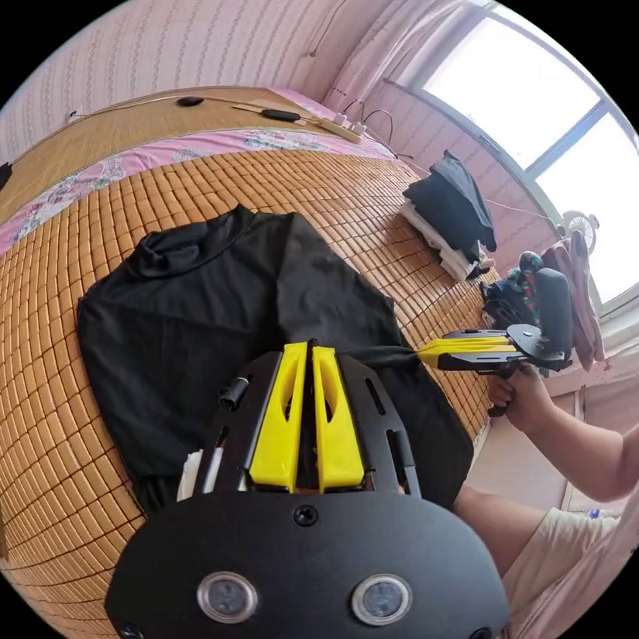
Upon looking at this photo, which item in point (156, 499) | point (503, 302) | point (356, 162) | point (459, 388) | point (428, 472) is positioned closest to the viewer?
point (156, 499)

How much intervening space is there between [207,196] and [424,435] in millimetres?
614

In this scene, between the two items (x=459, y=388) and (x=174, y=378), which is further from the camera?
(x=459, y=388)

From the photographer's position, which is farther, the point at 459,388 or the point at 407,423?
the point at 459,388

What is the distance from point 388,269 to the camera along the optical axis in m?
0.47

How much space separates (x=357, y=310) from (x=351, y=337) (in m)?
0.05

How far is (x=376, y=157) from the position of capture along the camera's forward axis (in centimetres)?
84.7

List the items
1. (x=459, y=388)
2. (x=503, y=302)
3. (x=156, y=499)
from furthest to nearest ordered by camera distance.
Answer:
(x=503, y=302) > (x=459, y=388) > (x=156, y=499)

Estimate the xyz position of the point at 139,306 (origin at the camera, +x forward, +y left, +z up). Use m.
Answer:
(0.245, 0.252, 0.026)

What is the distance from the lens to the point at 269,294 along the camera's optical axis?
33.0 centimetres

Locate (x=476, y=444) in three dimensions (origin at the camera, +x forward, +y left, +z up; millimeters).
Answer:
(373, -372, -280)

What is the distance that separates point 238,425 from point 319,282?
32.3 cm

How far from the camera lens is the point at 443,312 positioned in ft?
1.62

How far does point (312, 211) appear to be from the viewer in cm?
46.5

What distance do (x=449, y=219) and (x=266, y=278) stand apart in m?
0.50

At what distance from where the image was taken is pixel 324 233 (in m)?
0.44

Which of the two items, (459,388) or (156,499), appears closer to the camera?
(156,499)

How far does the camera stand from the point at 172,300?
0.27 m

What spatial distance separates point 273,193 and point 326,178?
0.21 metres

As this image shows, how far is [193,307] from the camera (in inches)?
10.96

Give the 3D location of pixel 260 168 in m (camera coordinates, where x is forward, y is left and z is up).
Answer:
(0.484, 0.148, 0.396)

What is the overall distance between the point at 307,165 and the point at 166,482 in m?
0.77

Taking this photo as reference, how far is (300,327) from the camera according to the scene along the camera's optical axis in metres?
0.32
